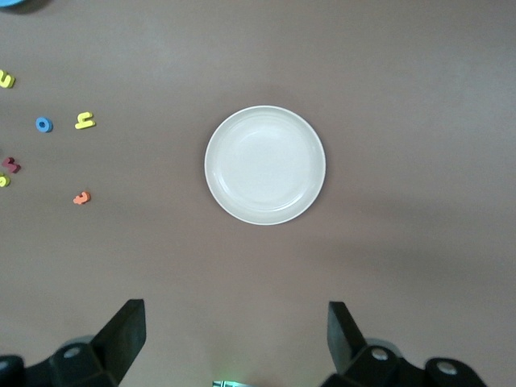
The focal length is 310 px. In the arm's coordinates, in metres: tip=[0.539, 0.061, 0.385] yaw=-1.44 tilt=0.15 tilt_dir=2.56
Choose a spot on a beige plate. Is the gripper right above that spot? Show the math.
Beige plate: at (265, 165)
Spot straight below the gripper: (273, 178)
Error right in the picture ≈ -0.012 m
Error up in the picture ≈ 0.023 m
Picture right, in the arm's axes = (cos(yaw), sin(yaw)) = (cos(-1.44), sin(-1.44)) = (0.130, -0.991)
Picture up, in the arm's axes = (-sin(yaw), cos(yaw)) = (0.991, 0.130)
Move = error right * picture right + error up * picture up = -0.012 * (0.130, -0.991) + 0.023 * (0.991, 0.130) = (0.021, 0.015) m
Target = tip + move = (0.539, 0.061) + (0.021, 0.015) = (0.560, 0.076) m
Length of the move = sqrt(0.021^2 + 0.015^2) = 0.026 m
Lined up (within 0.02 m)? 0.026 >= 0.02, so no
